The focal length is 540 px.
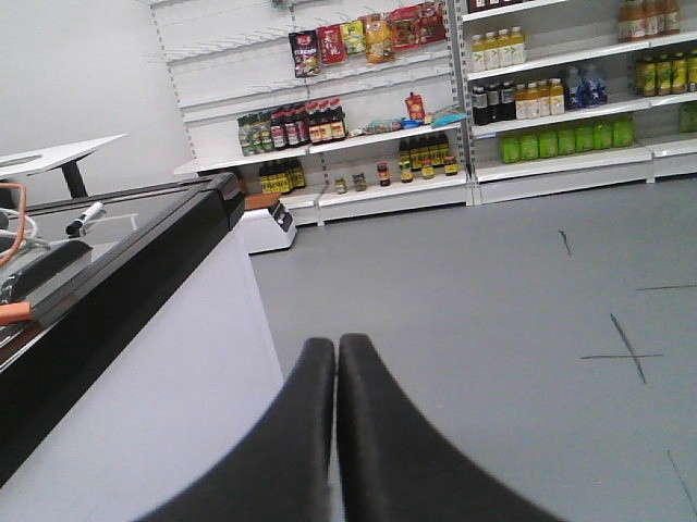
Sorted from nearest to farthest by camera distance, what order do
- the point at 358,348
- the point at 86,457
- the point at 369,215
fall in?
the point at 358,348 < the point at 86,457 < the point at 369,215

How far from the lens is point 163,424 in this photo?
690 millimetres

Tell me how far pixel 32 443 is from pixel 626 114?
3299 millimetres

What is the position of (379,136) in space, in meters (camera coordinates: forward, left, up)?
(3.168, -0.257, 0.605)

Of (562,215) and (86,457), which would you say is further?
(562,215)

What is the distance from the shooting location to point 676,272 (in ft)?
6.58

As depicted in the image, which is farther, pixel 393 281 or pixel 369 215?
pixel 369 215

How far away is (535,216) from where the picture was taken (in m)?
2.79

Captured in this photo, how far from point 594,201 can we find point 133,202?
2.52 meters

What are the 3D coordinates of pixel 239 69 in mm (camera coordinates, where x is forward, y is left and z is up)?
(3512, 630, 1108)

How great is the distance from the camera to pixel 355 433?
3.68 inches

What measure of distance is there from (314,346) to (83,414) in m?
0.52

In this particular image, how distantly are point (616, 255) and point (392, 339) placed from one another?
1.03m

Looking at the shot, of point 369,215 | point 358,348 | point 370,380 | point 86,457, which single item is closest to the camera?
point 370,380

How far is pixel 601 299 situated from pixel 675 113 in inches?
72.79

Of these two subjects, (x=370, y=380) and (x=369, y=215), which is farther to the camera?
(x=369, y=215)

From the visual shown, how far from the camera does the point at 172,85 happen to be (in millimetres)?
3603

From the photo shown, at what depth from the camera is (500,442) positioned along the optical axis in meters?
1.39

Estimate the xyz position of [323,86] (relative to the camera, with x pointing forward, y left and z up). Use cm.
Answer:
(346.8, 7.7, 98.4)

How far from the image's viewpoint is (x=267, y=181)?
3.55 meters

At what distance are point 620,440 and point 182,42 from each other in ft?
10.68

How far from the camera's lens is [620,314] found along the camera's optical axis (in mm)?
1820

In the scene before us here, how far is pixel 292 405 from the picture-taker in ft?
0.33
